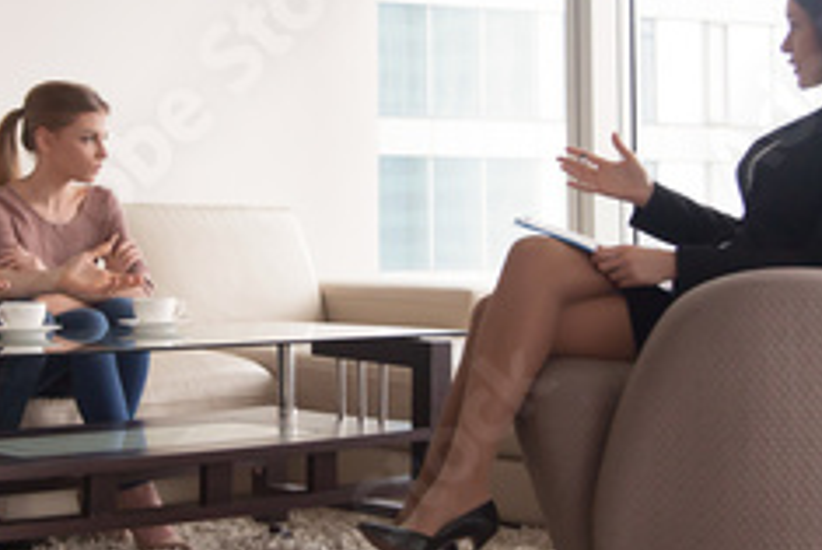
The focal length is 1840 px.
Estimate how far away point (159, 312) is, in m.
3.467
